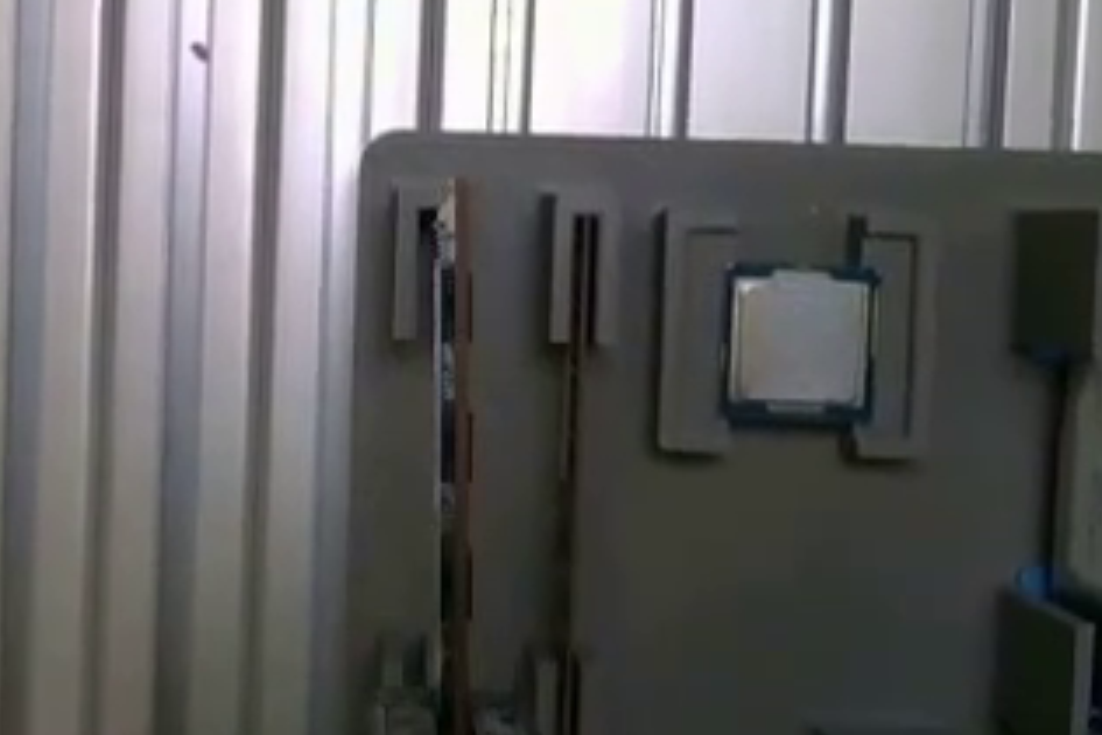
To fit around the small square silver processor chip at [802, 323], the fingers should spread 35 millimeters.
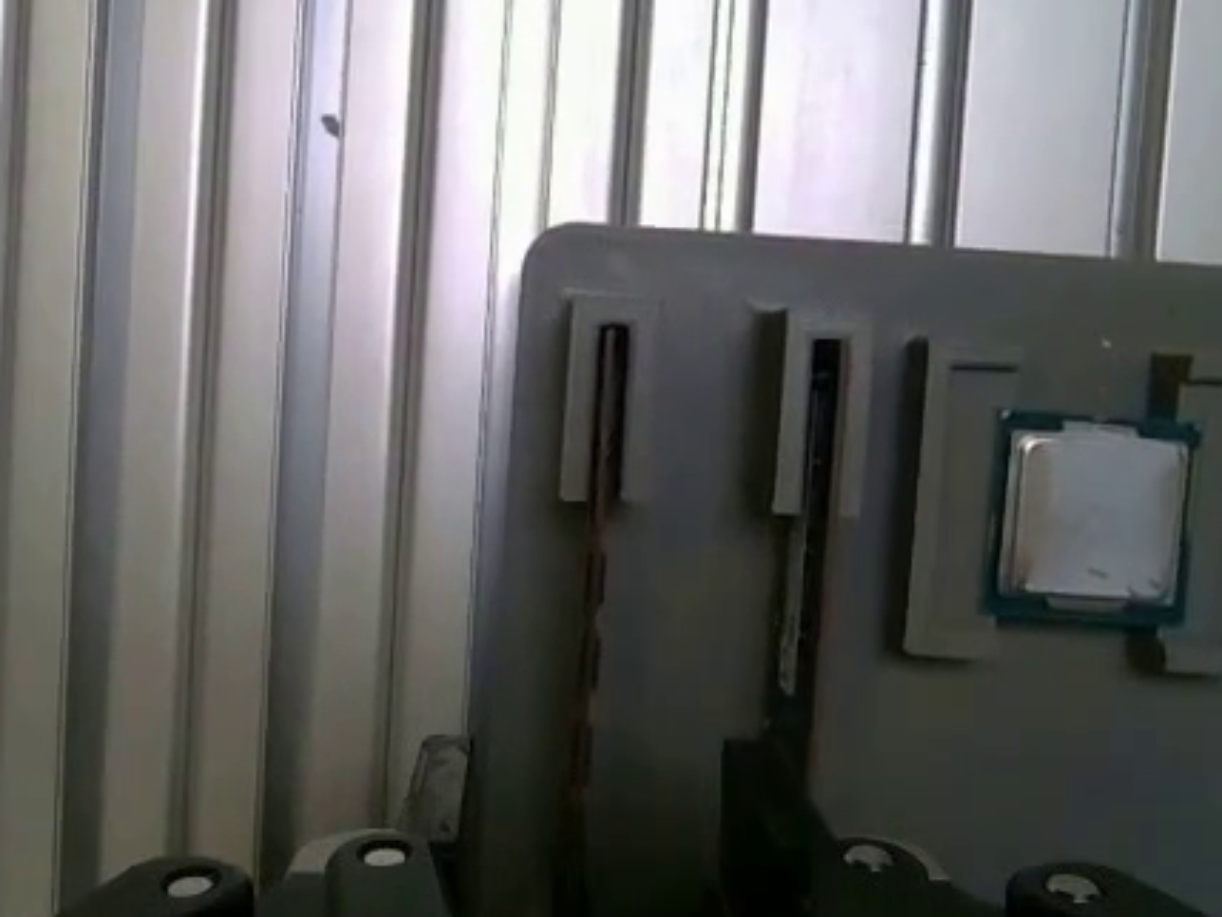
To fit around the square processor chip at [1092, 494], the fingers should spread 34 millimeters.
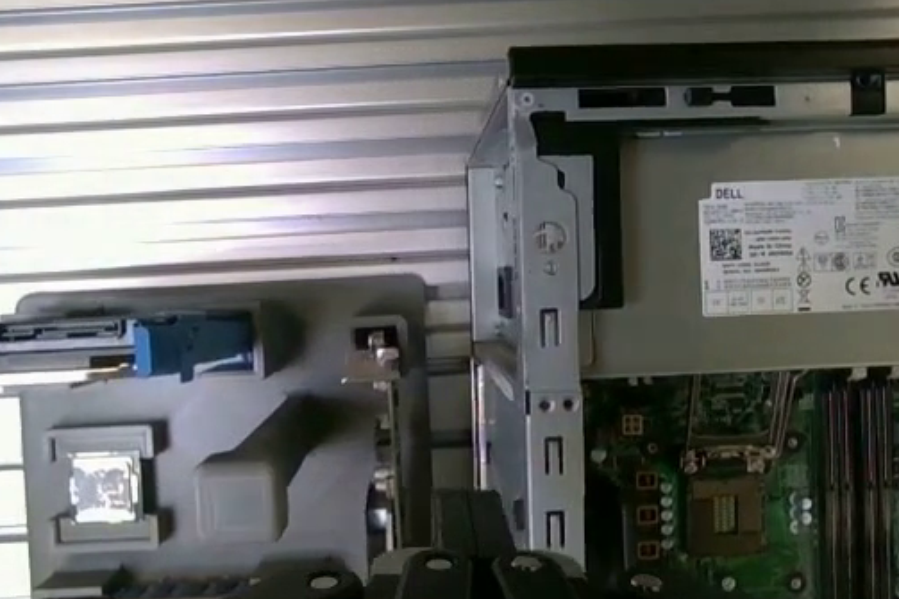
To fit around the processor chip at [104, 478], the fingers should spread 36 millimeters.
